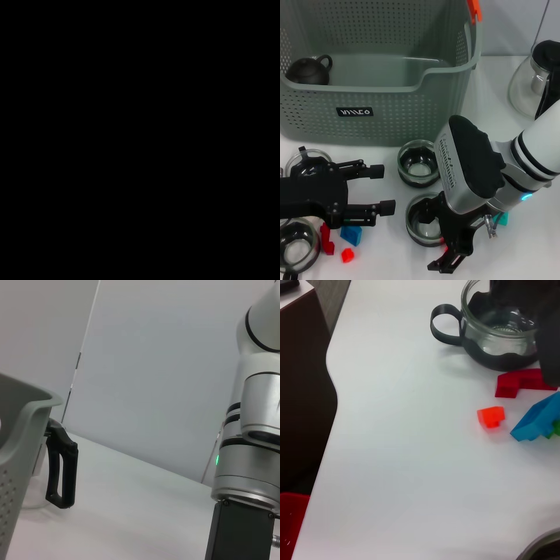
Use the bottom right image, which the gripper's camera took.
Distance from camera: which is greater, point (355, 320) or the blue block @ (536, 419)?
point (355, 320)

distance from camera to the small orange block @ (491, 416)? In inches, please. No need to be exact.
10 inches

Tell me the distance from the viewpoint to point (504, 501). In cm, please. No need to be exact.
23 centimeters

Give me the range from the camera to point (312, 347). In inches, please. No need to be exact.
28 inches

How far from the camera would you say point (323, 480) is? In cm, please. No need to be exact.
25 centimeters

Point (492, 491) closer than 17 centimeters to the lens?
no

